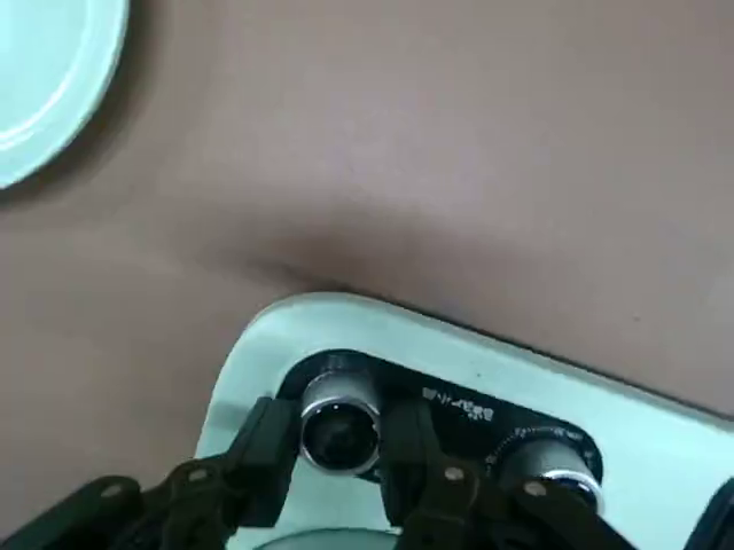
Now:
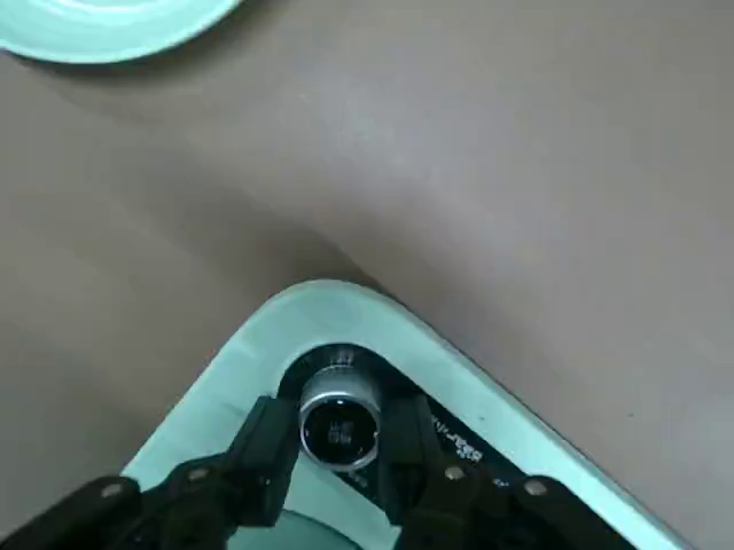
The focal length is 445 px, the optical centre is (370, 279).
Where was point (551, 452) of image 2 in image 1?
[557, 382]
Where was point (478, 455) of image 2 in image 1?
[489, 412]
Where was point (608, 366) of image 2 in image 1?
[596, 278]
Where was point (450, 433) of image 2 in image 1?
[455, 401]
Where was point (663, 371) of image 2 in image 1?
[652, 263]
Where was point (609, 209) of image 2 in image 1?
[533, 129]
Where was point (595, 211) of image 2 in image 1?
[521, 136]
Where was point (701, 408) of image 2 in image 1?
[704, 283]
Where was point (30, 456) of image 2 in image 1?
out of view
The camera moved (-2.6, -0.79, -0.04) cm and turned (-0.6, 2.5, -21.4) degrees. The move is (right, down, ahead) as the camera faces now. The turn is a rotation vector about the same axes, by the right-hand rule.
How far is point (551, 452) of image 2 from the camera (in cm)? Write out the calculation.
Same point in image 1: (557, 382)
Lens distortion: small
Corrected for the turn = (557, 382) rotated by (0.6, -2.5, 21.4) degrees = (486, 432)
Disparity in x = 486 − 551 = -65 px
Pixels from centre = 486 − 370 = 116 px
Depth = (focal length × move right − pixels from centre × move ahead) ÷ disparity = (445 × (-2.6) − 116 × (-0.04)) ÷ (-65) = (-1157 − (-4.64)) ÷ (-65) = -1152.36 ÷ (-65) = 17.7 cm
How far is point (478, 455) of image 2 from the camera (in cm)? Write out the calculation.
Same point in image 1: (489, 412)
Lens distortion: small
Corrected for the turn = (489, 412) rotated by (0.6, -2.5, 21.4) degrees = (414, 436)
Disparity in x = 414 − 478 = -64 px
Pixels from centre = 414 − 370 = 44 px
Depth = (focal length × move right − pixels from centre × move ahead) ÷ disparity = (445 × (-2.6) − 44 × (-0.04)) ÷ (-64) = (-1157 − (-1.76)) ÷ (-64) = -1155.24 ÷ (-64) = 18.1 cm
